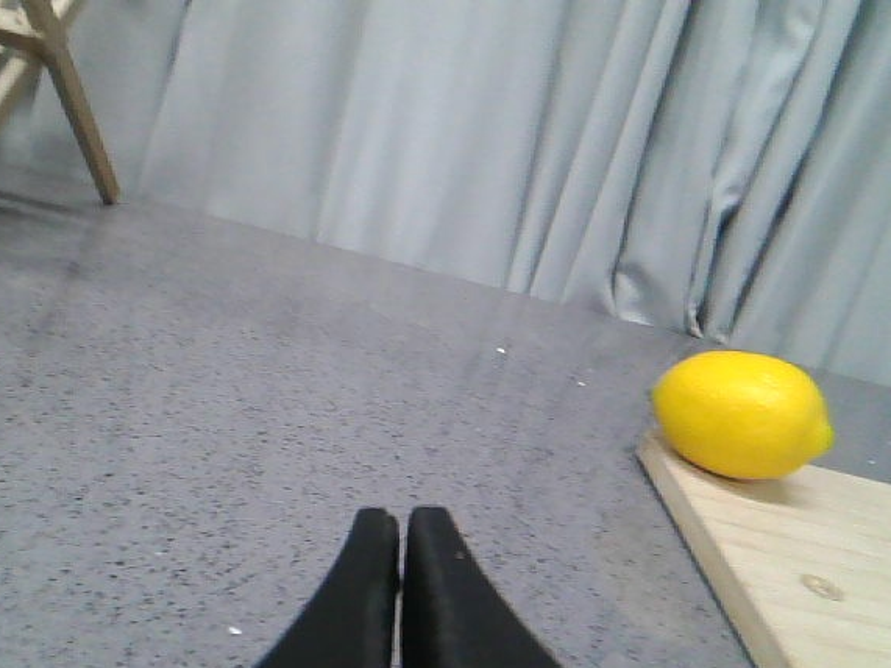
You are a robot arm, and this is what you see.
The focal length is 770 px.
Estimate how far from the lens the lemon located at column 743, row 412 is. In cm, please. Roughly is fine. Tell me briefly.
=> 38 cm from the camera.
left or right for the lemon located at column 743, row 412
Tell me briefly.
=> Right.
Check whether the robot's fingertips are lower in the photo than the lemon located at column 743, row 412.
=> Yes.
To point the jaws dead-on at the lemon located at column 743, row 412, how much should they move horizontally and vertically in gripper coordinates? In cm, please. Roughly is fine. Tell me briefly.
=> Shift 17 cm to the right and 9 cm down.
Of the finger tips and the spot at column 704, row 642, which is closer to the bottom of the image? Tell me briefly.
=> The spot at column 704, row 642 is nearer the bottom of the image than the finger tips.
